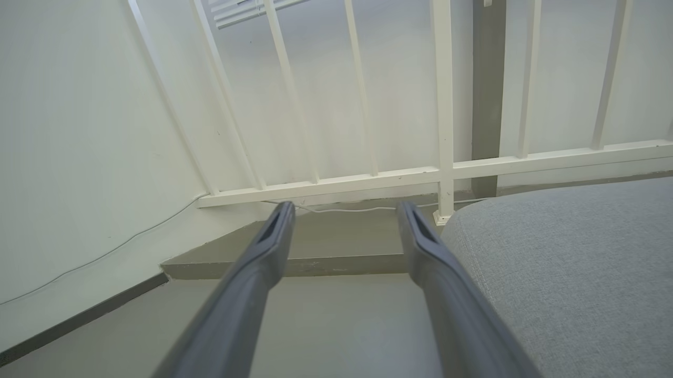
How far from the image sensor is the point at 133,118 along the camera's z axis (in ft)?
2.52

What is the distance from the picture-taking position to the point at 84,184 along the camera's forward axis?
0.74 meters

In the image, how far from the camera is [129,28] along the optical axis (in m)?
0.71

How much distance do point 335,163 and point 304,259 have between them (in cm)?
42.6

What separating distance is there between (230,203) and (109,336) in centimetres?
53.5

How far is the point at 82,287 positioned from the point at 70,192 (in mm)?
324

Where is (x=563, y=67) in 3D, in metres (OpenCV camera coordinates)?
(0.640, -0.342, 0.697)

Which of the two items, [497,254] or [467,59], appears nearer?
[497,254]

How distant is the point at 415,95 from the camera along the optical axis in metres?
0.89

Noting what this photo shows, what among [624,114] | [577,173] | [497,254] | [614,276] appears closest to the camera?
[614,276]

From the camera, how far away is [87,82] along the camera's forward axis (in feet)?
2.25

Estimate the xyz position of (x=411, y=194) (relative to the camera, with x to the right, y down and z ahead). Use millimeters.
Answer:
(294, 25, 1003)

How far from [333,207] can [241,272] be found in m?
0.98

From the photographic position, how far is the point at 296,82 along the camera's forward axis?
932mm

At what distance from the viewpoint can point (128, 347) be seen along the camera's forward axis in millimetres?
700

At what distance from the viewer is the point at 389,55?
84.9 cm

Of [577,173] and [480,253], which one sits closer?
[480,253]

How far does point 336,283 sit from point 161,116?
76.4 centimetres

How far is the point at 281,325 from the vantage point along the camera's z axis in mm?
675

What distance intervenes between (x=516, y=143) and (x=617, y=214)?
0.63 meters

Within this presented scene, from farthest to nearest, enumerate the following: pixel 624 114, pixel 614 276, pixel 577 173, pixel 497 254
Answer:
pixel 577 173
pixel 624 114
pixel 497 254
pixel 614 276

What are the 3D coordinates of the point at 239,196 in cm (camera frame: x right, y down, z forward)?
(-33.8, 2.7, 89.5)

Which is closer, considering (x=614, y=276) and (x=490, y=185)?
(x=614, y=276)
